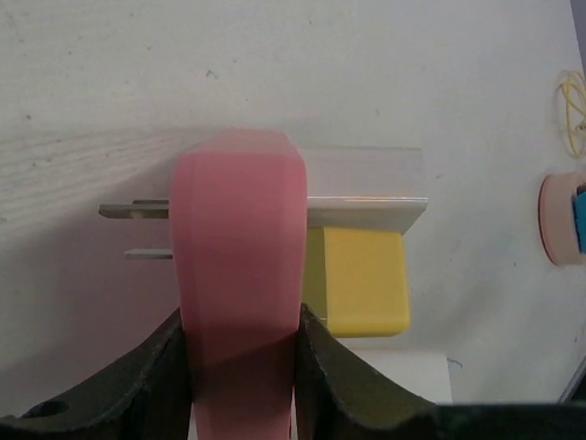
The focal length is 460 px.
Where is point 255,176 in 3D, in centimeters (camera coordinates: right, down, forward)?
(-0.8, -1.0, 10.2)

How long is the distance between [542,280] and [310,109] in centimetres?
34.1

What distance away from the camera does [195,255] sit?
102 millimetres

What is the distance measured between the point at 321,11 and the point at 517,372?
0.354m

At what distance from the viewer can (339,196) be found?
0.173m

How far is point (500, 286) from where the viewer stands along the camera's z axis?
1.347ft

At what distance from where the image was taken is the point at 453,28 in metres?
0.393

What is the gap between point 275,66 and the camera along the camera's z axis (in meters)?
0.256

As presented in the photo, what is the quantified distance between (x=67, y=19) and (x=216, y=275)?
143mm

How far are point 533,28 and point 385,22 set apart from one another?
0.282 m

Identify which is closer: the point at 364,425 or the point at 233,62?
the point at 364,425

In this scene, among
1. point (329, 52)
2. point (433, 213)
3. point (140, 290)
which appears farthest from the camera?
point (433, 213)

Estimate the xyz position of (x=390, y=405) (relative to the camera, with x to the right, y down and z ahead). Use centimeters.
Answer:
(1.5, 2.8, 7.0)

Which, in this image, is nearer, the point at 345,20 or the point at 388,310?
the point at 388,310

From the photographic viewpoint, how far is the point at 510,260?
429 millimetres

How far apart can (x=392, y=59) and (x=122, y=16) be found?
7.79 inches

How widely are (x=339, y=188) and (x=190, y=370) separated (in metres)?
0.087

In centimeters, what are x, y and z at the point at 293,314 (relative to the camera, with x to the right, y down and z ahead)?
(0.0, 2.4, 11.5)

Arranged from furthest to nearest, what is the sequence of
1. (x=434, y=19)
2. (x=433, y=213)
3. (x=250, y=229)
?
1. (x=434, y=19)
2. (x=433, y=213)
3. (x=250, y=229)

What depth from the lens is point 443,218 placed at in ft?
1.171

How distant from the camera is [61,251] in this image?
17.3cm

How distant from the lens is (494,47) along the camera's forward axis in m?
0.442
